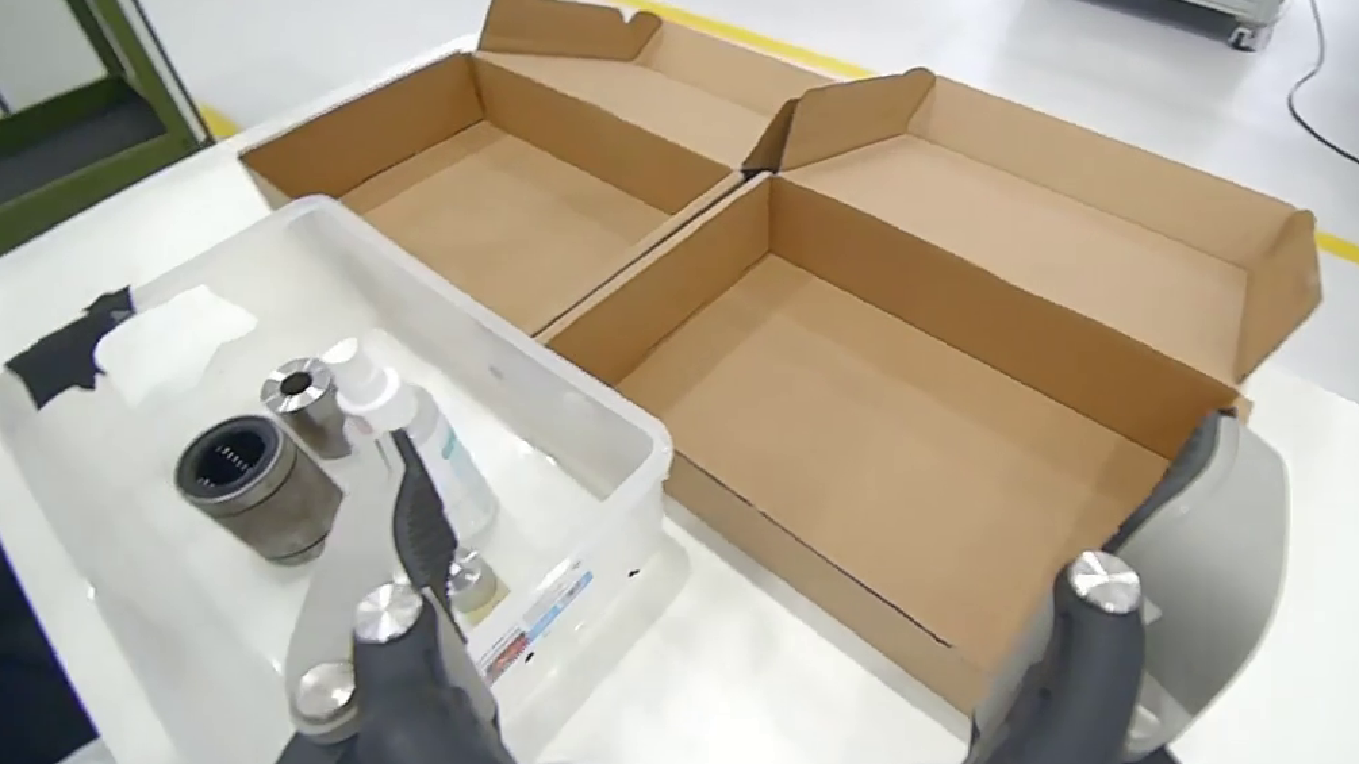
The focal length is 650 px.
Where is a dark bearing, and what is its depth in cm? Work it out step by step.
Pixel: (258, 491)
Opposite edges: (230, 530), (296, 442)
Apparent size = √((296 − 230)² + (530 − 442)²) = 110 px
Real size ≈ 5.0 cm
Depth = focal length × real size ÷ apparent size = 650 × 5.0 ÷ 110 = 29.5 cm
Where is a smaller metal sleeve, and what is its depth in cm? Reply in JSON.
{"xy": [302, 398], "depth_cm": 34.9}
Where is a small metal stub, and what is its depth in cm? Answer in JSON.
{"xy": [476, 576], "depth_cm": 30.7}
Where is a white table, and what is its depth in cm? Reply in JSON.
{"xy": [1351, 540], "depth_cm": 35.5}
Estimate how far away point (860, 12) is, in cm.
230.6
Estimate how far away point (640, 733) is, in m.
0.295
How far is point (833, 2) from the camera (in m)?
2.365
